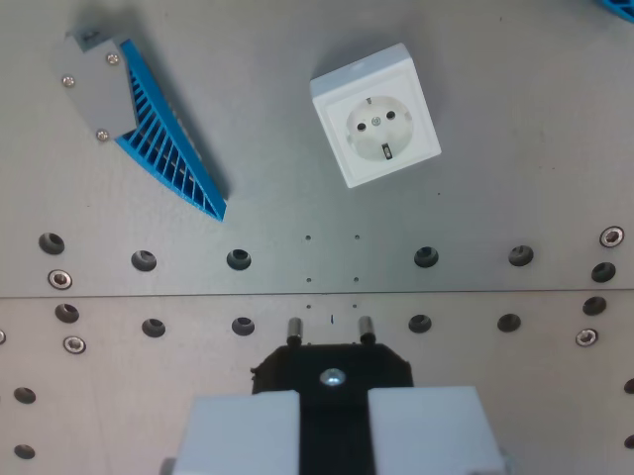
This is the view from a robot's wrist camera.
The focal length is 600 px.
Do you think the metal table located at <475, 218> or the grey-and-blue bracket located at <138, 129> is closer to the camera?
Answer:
grey-and-blue bracket
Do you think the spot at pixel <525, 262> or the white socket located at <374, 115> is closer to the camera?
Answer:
white socket located at <374, 115>
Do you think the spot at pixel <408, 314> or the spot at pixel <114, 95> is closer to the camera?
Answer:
spot at pixel <114, 95>
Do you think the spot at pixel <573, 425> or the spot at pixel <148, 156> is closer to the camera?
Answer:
spot at pixel <148, 156>
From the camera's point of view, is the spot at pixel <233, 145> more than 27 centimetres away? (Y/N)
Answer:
Y
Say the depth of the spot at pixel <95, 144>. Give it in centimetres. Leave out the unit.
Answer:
40.6
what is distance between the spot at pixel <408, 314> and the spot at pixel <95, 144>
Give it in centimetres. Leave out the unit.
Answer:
26.1
